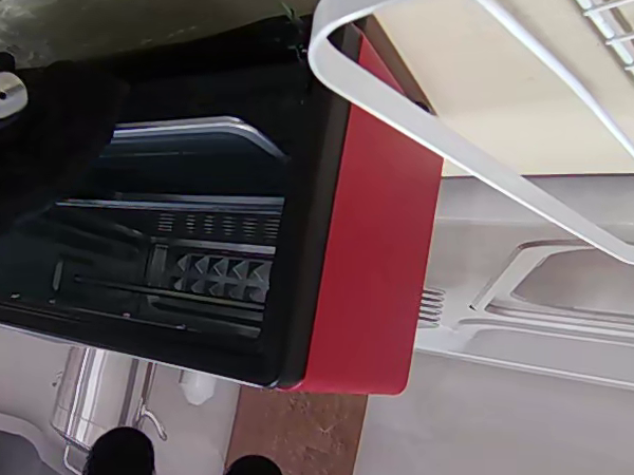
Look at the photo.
Question: how far is it the spot at pixel (424, 105) to the spot at pixel (383, 181)
(Unit: inches) Return JSON.
Answer: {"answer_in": 4.0}

Question: Given the spot at pixel (95, 5) and the spot at pixel (306, 88), return the one closer to the camera. Return JSON.
Answer: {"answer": "spot at pixel (306, 88)"}

Question: How far away does the spot at pixel (383, 181) sit from the point where this was shot? (Unit: inches) Return JSON.
Answer: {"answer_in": 12.2}

Question: How far from the spot at pixel (306, 88) is the spot at pixel (152, 23)? (Unit: inches) Return JSON.
Answer: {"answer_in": 5.3}

